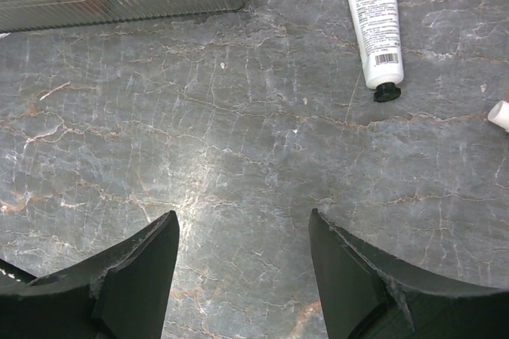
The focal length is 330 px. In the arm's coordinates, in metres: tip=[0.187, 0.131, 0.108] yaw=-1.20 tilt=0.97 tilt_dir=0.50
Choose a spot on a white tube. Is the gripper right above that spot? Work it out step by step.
White tube: at (371, 14)
Where the gripper would land: (270, 213)
Gap right in the image ≈ 0.076 m
Gap up in the image ≈ 0.140 m
Image right, in the arm's axes = (cos(yaw), sin(yaw)) = (cos(-1.20), sin(-1.20)) = (0.362, -0.932)
Image up, in the arm's axes = (-sin(yaw), cos(yaw)) = (0.932, 0.362)
Move = gap right × image right + gap up × image up = 0.076 × (0.362, -0.932) + 0.140 × (0.932, 0.362) = (0.158, -0.020) m
Goal = tip + move = (0.187, 0.131) + (0.158, -0.020) = (0.345, 0.111) m
Distance to move = √(0.158² + (-0.020)²) = 0.159 m
Lined up (within 0.02 m)? 0.159 ≥ 0.02, so no
